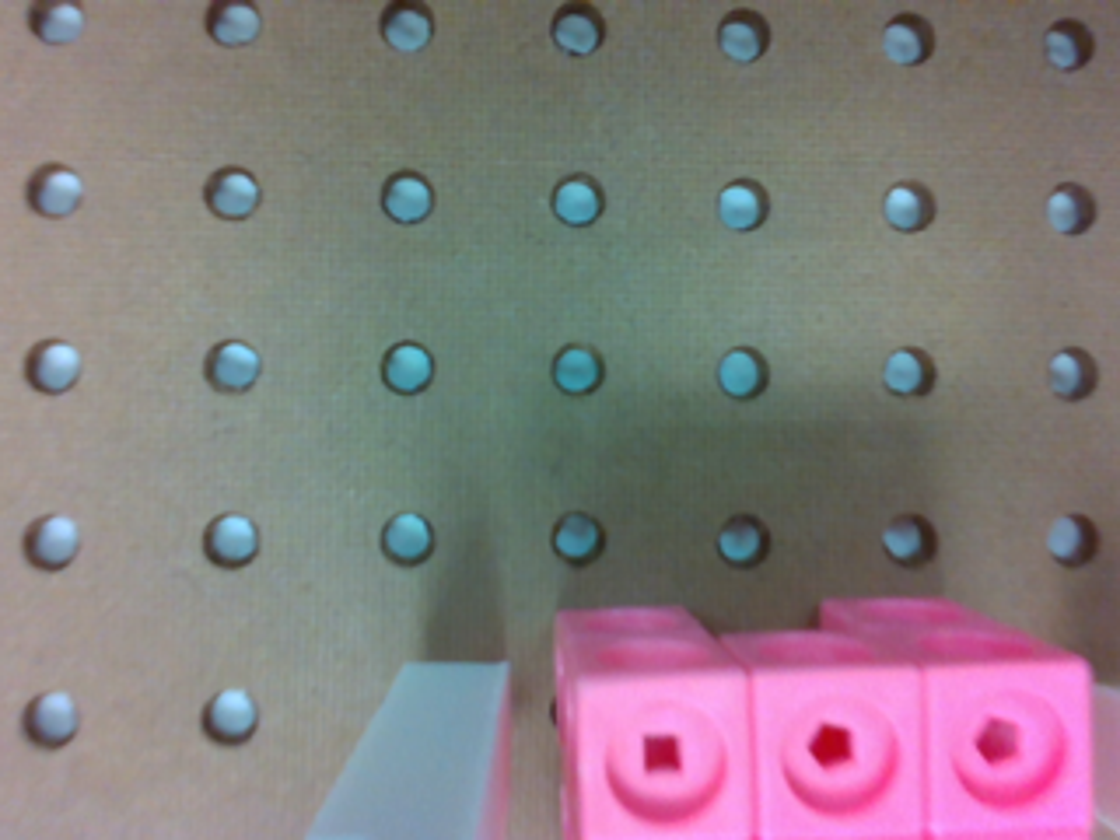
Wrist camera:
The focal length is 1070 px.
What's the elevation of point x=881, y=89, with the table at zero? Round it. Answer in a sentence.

Its height is 0.00 meters.

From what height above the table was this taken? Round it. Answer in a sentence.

It's 0.16 meters up.

